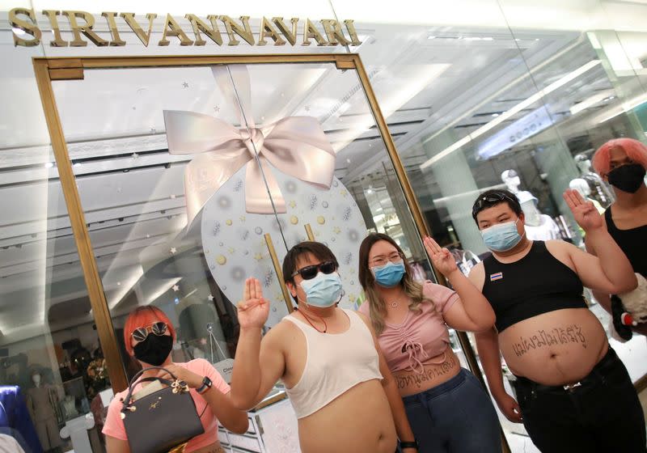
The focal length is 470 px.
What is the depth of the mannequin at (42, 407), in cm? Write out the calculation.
Edges: (38, 371), (47, 452)
Physical size ≈ 35.3 cm
Size in the image = √((47 - 38)² + (452 - 371)²) = 81 px
Depth = focal length · physical size / size in the image = 470 · 35.3 / 81 = 204.8 cm
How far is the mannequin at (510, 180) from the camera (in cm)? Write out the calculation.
Edges: (505, 170), (518, 192)
Physical size ≈ 24.1 cm
Size in the image = √((518 - 505)² + (192 - 170)²) = 26 px
Depth = focal length · physical size / size in the image = 470 · 24.1 / 26 = 435.7 cm
